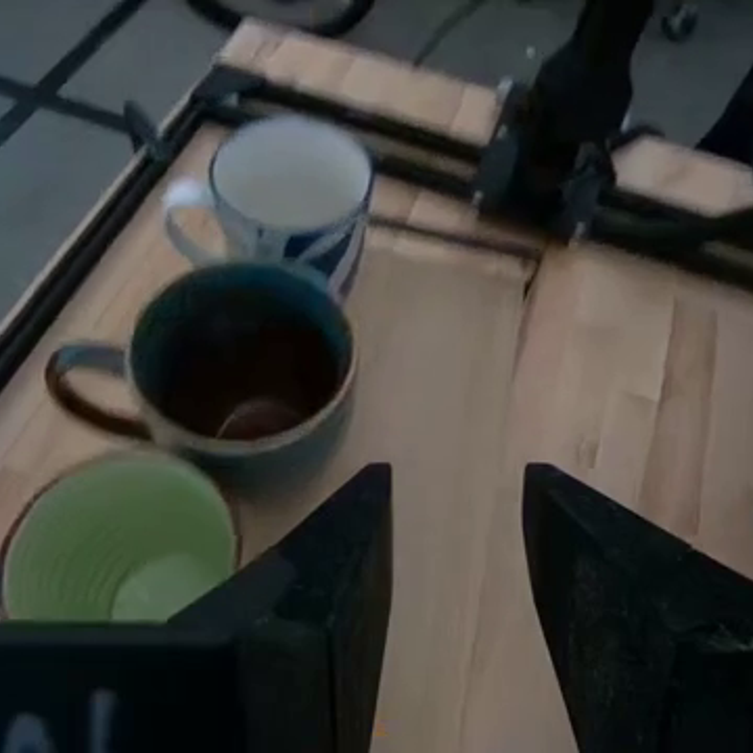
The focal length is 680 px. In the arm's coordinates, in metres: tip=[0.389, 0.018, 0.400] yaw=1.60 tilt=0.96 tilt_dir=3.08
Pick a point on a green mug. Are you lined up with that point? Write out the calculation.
Green mug: at (120, 544)
Spot straight below the gripper: below the image
Gap right in the image ~ -0.111 m
Gap up in the image ~ 0.060 m
Image right, in the arm's axes = (cos(yaw), sin(yaw)) = (cos(1.60), sin(1.60)) = (-0.029, 1.000)
Image up, in the arm's axes = (-sin(yaw), cos(yaw)) = (-1.000, -0.029)
Move = gap right * image right + gap up * image up = -0.111 * (-0.029, 1.000) + 0.060 * (-1.000, -0.029) = (-0.057, -0.113) m
Target = tip + move = (0.389, 0.018) + (-0.057, -0.113) = (0.332, -0.095) m
Distance to move = sqrt((-0.057)**2 + (-0.113)**2) = 0.127 m
Lined up (within 0.02 m)? 0.127 >= 0.02, so no
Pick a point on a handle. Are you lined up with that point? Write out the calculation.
Handle: at (185, 195)
Spot straight below the gripper: below the image
Gap right in the image ~ -0.110 m
Gap up in the image ~ 0.238 m
Image right, in the arm's axes = (cos(yaw), sin(yaw)) = (cos(1.60), sin(1.60)) = (-0.029, 1.000)
Image up, in the arm's axes = (-sin(yaw), cos(yaw)) = (-1.000, -0.029)
Move = gap right * image right + gap up * image up = -0.110 * (-0.029, 1.000) + 0.238 * (-1.000, -0.029) = (-0.235, -0.117) m
Target = tip + move = (0.389, 0.018) + (-0.235, -0.117) = (0.154, -0.099) m
Distance to move = sqrt((-0.235)**2 + (-0.117)**2) = 0.263 m
Lined up (within 0.02 m)? 0.263 >= 0.02, so no
